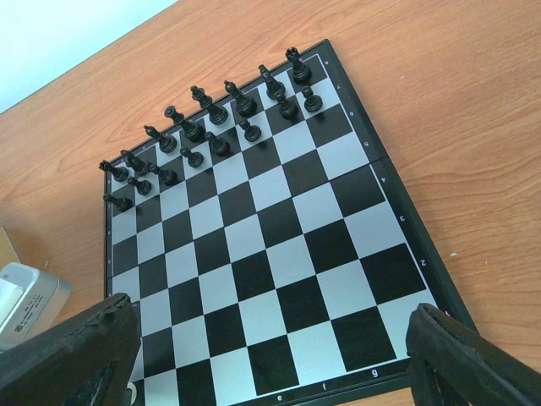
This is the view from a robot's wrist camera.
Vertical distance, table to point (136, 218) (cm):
1.6
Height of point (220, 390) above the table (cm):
1.7
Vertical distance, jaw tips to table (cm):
14.9
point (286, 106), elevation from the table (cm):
2.5
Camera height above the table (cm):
24.2
